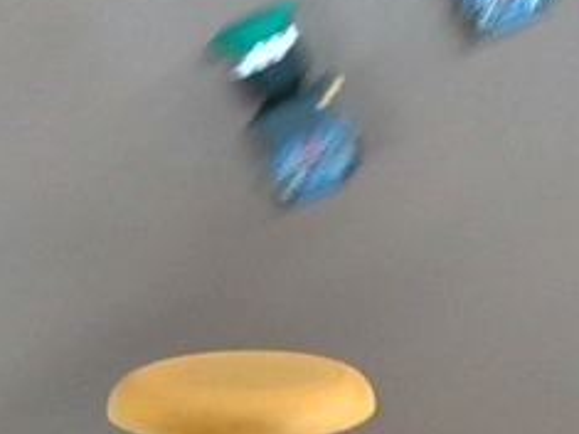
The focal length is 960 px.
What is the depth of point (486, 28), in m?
0.40
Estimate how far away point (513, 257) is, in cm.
45.0
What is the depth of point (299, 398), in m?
0.15
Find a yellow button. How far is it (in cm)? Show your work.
Position in the image: (225, 410)
Opposite edges: (109, 413), (370, 413)
Size in the image = 370 - 109 = 261 px
Actual size ≈ 4.2 cm
Depth = focal length · actual size / size in the image = 960 · 4.2 / 261 = 15.4 cm
